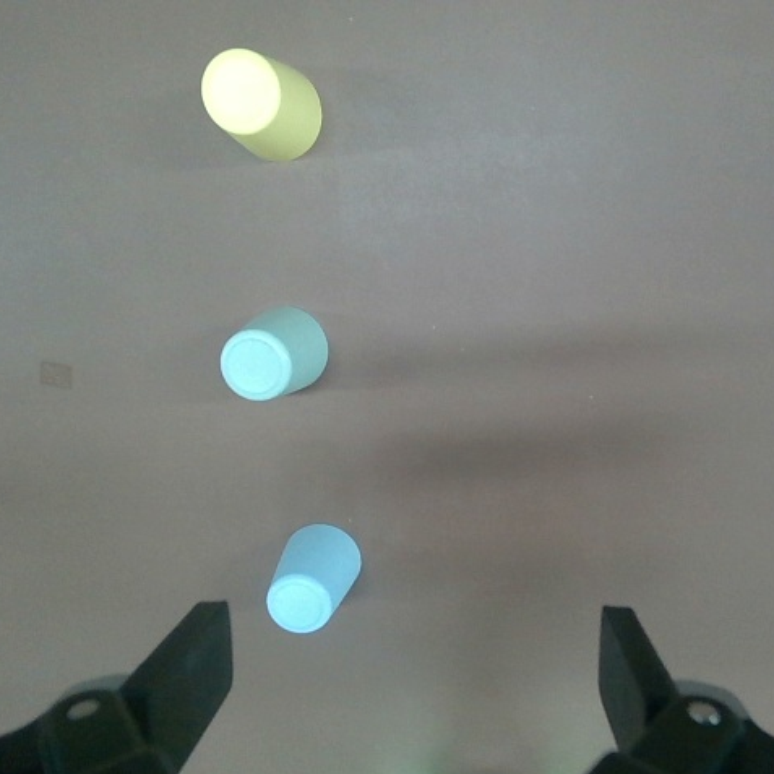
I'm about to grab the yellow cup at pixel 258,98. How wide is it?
Measured across, the yellow cup at pixel 258,98 comes to 2.6 inches.

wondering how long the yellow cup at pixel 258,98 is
Tip to tip, the yellow cup at pixel 258,98 measures about 3.9 inches.

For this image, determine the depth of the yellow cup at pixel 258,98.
The photo places the yellow cup at pixel 258,98 at a depth of 17.2 inches.

